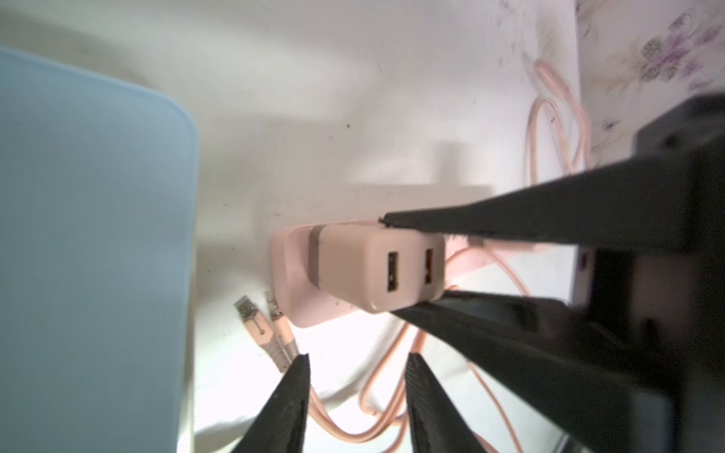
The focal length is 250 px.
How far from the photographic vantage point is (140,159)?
7.7 cm

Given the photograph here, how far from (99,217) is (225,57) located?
0.288 feet

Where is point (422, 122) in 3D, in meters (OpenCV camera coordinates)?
(0.051, -0.075, 0.202)

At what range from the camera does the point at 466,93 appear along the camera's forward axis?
23.9 centimetres

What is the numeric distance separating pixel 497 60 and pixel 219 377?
35.3 centimetres

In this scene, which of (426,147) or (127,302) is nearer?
(127,302)

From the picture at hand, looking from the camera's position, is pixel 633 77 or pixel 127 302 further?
pixel 633 77

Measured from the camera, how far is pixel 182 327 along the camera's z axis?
84mm

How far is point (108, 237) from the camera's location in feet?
0.24

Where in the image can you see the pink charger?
(373,270)

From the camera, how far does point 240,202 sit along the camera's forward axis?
0.12 meters

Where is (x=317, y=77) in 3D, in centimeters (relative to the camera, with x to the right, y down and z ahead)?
(-2.4, -8.0, 14.9)

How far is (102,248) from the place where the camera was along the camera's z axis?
0.07 m

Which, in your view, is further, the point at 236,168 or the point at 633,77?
the point at 633,77

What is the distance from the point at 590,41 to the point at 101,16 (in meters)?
0.71

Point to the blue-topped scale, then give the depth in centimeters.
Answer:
(90, 235), 7.1 centimeters

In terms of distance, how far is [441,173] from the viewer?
216 mm

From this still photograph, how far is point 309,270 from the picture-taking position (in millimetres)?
113

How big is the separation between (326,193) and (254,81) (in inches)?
2.54
